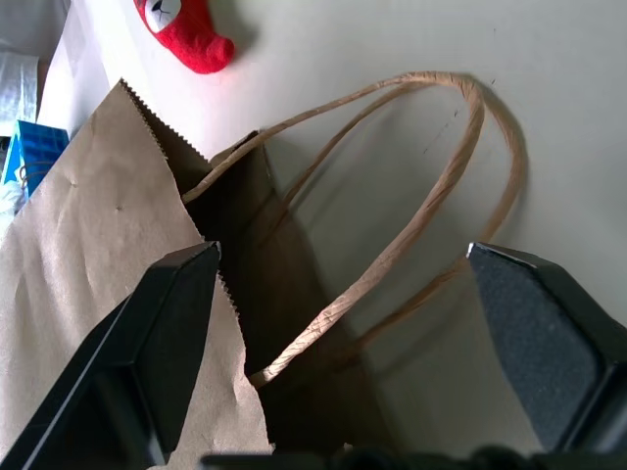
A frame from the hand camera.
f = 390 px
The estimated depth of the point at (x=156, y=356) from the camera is 0.066 metres.
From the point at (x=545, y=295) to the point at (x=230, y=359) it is 0.085 metres.
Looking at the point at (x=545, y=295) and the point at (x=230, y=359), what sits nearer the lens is the point at (x=545, y=295).
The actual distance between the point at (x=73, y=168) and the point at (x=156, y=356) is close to 0.134 metres.
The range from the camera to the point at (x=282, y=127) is 0.188 metres.
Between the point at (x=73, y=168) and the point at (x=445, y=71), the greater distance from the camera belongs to the point at (x=73, y=168).
